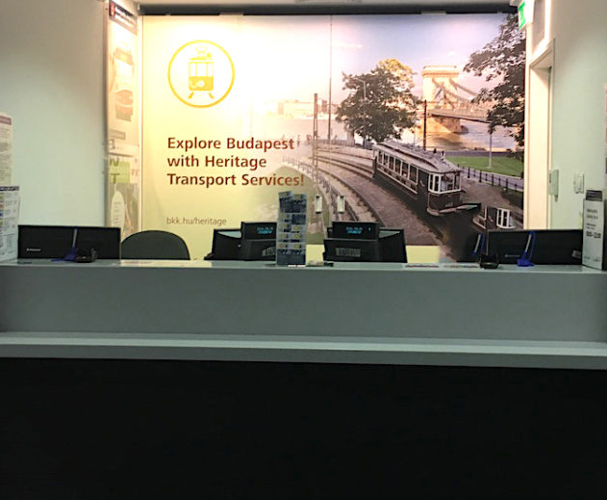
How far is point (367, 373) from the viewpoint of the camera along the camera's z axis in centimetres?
296

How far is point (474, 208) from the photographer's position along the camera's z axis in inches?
218

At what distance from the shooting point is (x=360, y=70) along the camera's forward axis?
566cm

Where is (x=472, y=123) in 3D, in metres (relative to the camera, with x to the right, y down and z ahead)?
(1.37, -1.02, 5.48)

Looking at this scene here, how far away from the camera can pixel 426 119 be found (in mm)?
5558

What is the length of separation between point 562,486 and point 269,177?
11.8 ft

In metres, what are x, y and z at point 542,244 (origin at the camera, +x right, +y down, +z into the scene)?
(1.11, -0.03, 3.16)

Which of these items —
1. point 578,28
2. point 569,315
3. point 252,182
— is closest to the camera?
point 569,315

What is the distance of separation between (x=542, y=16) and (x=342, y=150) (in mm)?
1890

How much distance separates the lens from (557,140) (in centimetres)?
454

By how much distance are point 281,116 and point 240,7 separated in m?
0.96

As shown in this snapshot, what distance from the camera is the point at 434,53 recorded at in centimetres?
554

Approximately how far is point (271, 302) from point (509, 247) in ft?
3.80

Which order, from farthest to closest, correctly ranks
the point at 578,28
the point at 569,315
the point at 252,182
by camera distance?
the point at 252,182 > the point at 578,28 > the point at 569,315

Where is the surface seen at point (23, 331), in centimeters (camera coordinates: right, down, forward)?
(-123, 35, 322)

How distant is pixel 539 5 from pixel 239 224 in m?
2.92

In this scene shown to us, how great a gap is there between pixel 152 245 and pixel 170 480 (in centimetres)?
205

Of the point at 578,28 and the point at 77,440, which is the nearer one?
the point at 77,440

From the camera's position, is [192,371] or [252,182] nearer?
[192,371]

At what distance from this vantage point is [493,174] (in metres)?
5.47

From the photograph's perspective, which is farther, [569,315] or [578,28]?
[578,28]

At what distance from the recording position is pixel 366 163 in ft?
18.7

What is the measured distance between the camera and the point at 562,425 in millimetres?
2872
